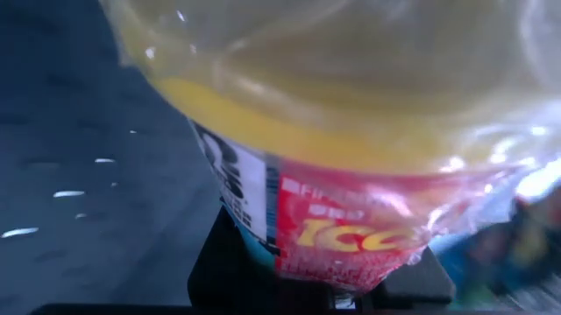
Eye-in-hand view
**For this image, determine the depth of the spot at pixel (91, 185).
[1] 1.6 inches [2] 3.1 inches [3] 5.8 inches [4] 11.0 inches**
3

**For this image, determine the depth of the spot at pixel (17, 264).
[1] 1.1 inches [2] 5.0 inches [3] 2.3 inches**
2

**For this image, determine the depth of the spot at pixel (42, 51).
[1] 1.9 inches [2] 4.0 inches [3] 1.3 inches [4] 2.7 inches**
2

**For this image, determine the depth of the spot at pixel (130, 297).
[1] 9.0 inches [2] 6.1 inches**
1

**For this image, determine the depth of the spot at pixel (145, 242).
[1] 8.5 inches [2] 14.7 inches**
1

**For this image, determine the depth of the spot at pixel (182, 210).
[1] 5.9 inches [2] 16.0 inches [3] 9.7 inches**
3

